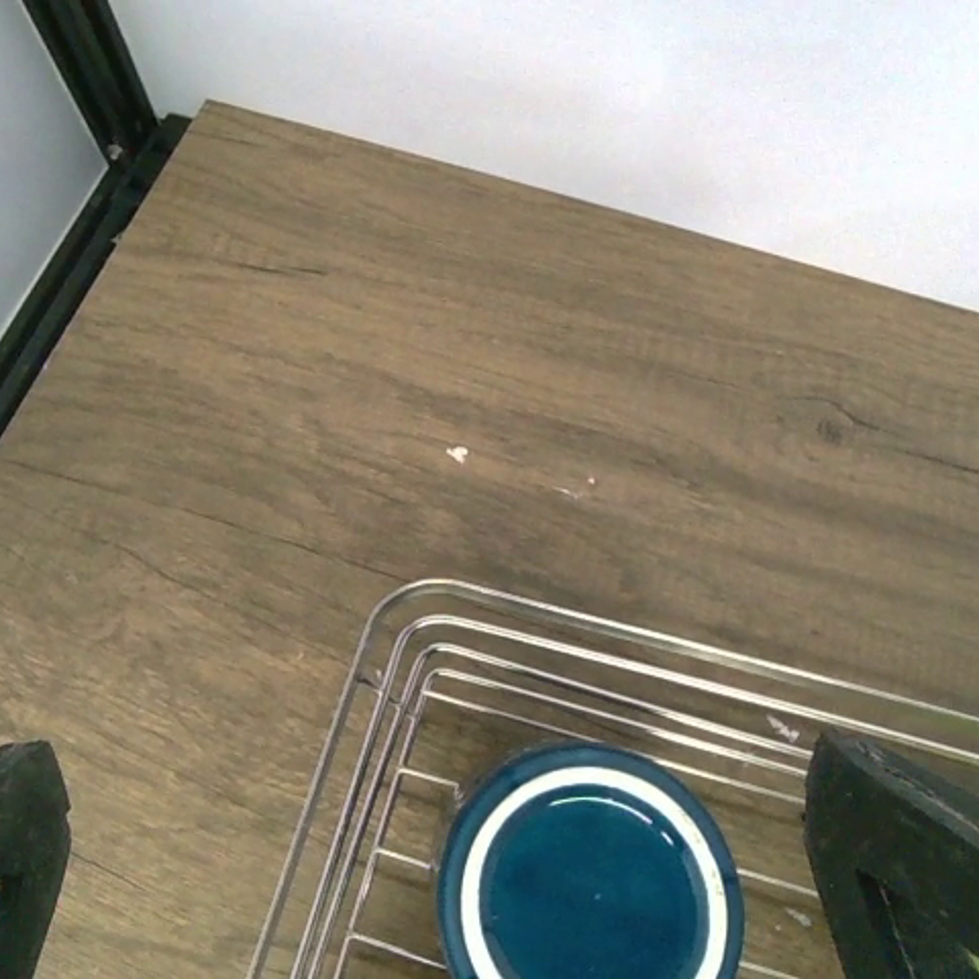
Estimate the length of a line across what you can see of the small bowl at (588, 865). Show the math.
True size ≈ 7.8 cm
Edge pixels: (439, 861), (731, 861)
Apparent size = 731 − 439 = 292 px
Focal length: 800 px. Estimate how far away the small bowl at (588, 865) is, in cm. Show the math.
Depth = focal length × true size ÷ apparent size = 800 × 7.8 ÷ 292 = 21.4 cm
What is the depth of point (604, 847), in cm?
21.3
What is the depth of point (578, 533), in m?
0.365
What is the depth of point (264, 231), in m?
0.428
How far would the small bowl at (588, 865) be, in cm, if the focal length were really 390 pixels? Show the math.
Depth = focal length × true size ÷ apparent size = 390 × 7.8 ÷ 292 = 10.4 cm
